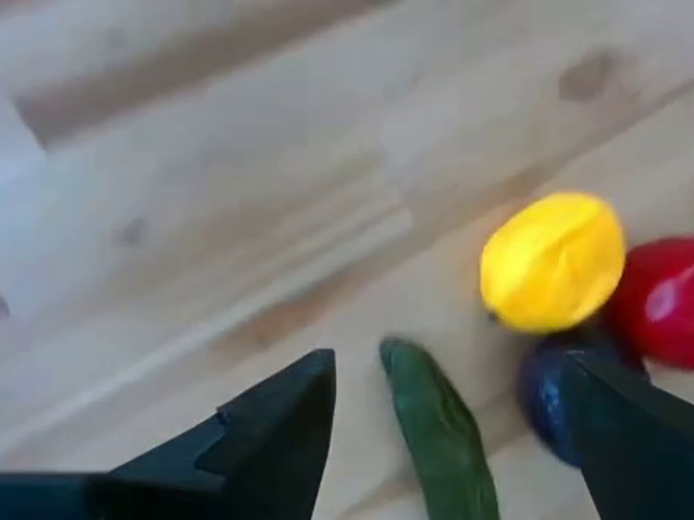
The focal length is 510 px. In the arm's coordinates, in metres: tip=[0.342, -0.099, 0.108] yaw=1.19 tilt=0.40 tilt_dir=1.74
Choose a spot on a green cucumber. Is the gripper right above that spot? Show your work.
Green cucumber: pixel (445, 456)
Where the gripper would land: (343, 294)
Gap right in the picture ≈ 0.039 m
Gap up in the picture ≈ -0.071 m
Picture right, in the arm's axes = (cos(yaw), sin(yaw)) = (cos(1.19), sin(1.19)) = (0.372, 0.928)
Picture up, in the arm's axes = (-sin(yaw), cos(yaw)) = (-0.928, 0.372)
Move = gap right × picture right + gap up × picture up = 0.039 × (0.372, 0.928) + (-0.071) × (-0.928, 0.372) = (0.080, 0.010) m
New position = tip + move = (0.342, -0.099) + (0.080, 0.010) = (0.422, -0.089) m
Length of the move = √(0.080² + 0.010²) = 0.081 m
Lined up (within 0.02 m)? 0.081 ≥ 0.02, so no
